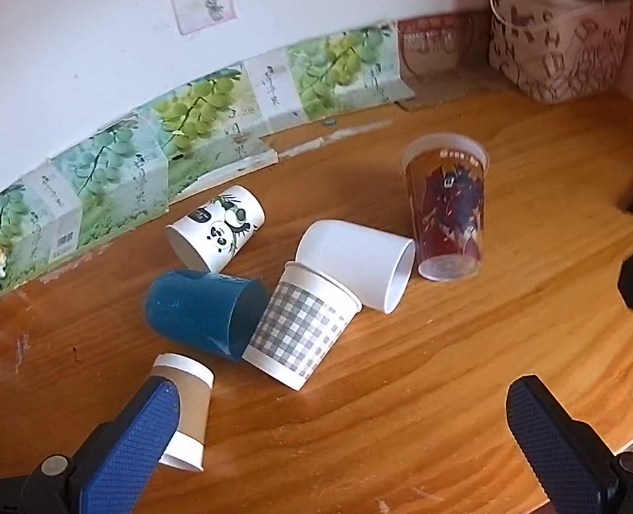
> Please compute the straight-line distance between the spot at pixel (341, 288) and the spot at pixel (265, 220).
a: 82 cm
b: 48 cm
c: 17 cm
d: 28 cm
c
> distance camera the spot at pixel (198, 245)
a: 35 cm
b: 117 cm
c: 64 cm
a
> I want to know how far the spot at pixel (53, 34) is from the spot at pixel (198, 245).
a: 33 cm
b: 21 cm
a
